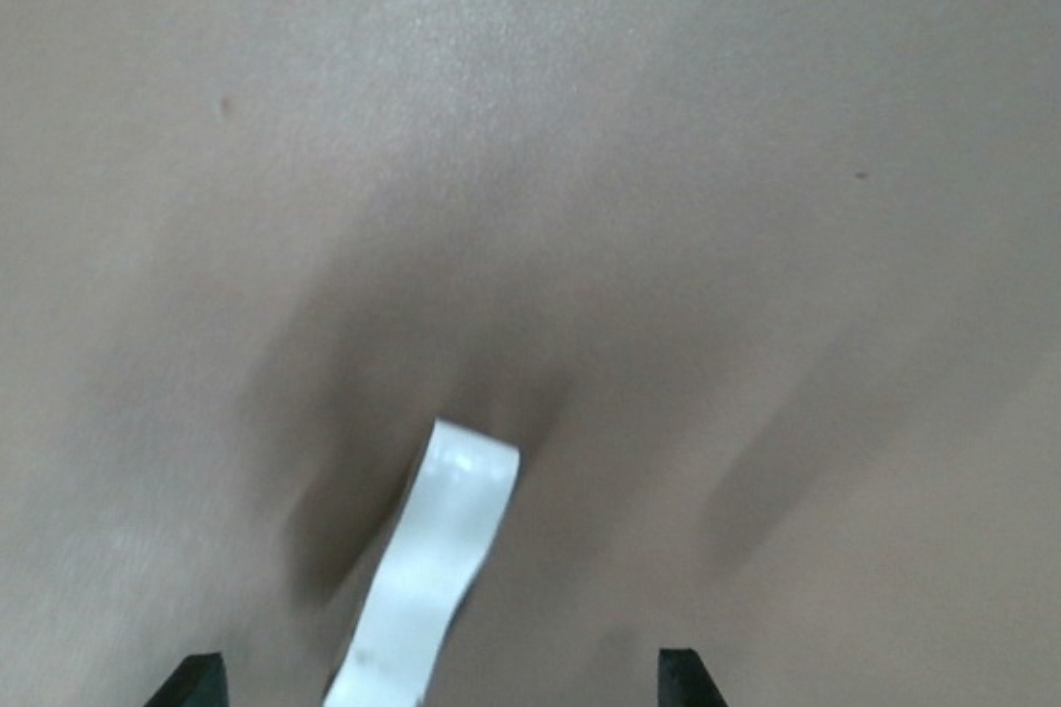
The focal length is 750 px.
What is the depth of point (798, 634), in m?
0.17
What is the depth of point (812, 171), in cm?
14.4
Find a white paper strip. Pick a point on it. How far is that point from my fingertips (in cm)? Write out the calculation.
Where the fingertips would meet: pixel (444, 665), depth ≈ 16.4 cm
White paper strip: pixel (456, 498), depth ≈ 14.2 cm
Forward = object depth - fingertip depth = 14.2 - 16.4 = -2.2 cm
Right of the fingertips ≈ 0.4 cm
Down from the fingertips ≈ -4.0 cm
Distance = √(forward² + right² + down²) = √((-2.2)² + 0.4² + (-4.0)²) = 4.6 cm
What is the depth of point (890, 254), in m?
0.15
